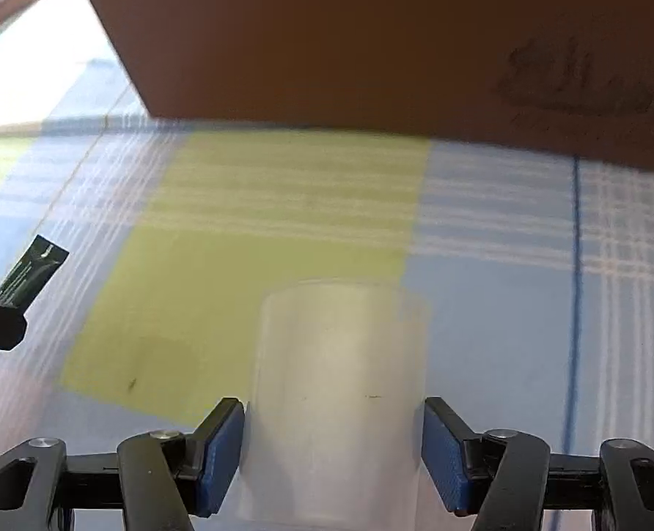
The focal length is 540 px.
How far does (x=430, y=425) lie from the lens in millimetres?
124

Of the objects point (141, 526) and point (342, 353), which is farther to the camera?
point (342, 353)

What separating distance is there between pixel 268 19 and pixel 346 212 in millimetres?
101

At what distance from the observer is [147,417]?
0.22 m

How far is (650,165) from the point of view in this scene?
237mm

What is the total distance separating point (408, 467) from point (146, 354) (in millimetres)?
152

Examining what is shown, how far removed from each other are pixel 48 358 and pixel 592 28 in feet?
0.96

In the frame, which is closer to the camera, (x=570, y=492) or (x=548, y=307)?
(x=570, y=492)

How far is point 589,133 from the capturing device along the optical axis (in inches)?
9.32

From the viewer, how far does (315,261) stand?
251mm

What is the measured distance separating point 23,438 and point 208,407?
9.9 centimetres

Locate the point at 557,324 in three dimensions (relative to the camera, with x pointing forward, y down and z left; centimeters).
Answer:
(20.9, 2.4, -9.4)

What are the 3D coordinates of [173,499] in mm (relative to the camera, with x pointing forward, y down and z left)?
(73, 34, 23)

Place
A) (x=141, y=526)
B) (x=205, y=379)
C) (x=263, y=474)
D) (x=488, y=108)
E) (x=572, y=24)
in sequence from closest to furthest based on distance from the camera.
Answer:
(x=141, y=526) < (x=263, y=474) < (x=572, y=24) < (x=205, y=379) < (x=488, y=108)

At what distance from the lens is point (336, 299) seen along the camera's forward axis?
138mm

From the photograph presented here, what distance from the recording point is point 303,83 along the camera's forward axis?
272 millimetres

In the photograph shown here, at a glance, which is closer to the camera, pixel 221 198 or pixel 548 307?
pixel 548 307

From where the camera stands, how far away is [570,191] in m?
0.24

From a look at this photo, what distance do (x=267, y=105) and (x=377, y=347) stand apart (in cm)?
20.0

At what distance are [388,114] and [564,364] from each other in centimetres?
15.1

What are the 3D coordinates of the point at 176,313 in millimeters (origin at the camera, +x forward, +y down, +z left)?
(249, 22, 70)

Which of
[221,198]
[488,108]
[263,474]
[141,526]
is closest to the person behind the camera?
[141,526]

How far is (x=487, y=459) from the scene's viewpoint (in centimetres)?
9.5
